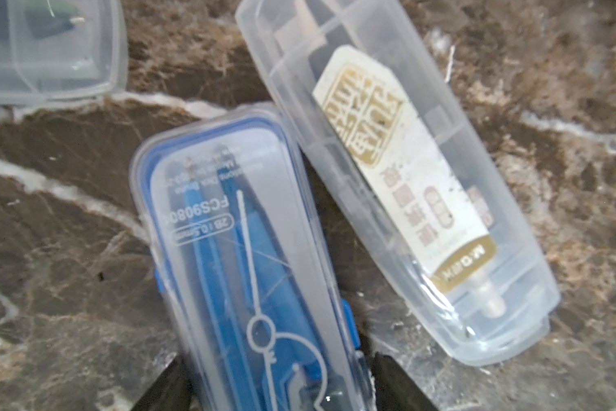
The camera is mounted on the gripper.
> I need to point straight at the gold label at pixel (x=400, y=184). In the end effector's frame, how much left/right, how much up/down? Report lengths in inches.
It's 1.4 in to the right and 2.4 in up in the gripper's frame.
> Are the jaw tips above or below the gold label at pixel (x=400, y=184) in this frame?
In the frame, the jaw tips are below the gold label at pixel (x=400, y=184).
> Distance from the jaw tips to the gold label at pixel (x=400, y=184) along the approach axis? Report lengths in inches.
Still 0.5 in.
